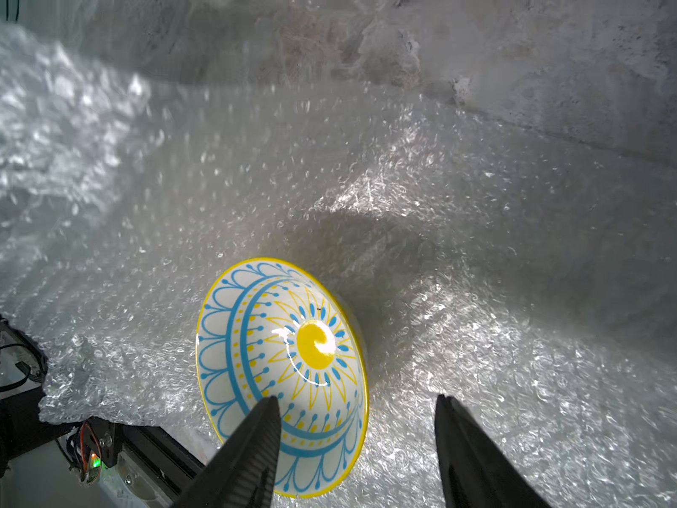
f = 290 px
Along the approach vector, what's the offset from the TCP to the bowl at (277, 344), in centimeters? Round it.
Approx. 8cm.

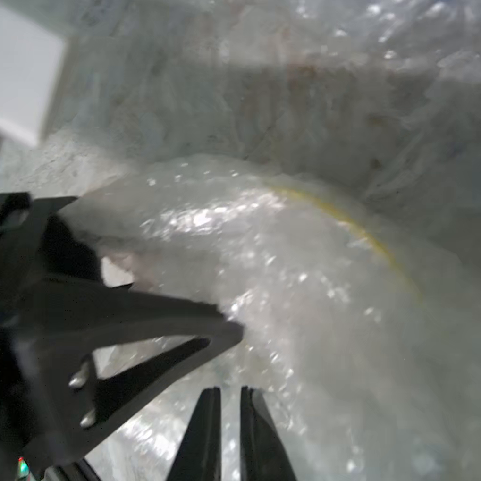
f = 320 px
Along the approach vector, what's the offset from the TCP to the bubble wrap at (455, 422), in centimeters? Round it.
Approx. 2cm.

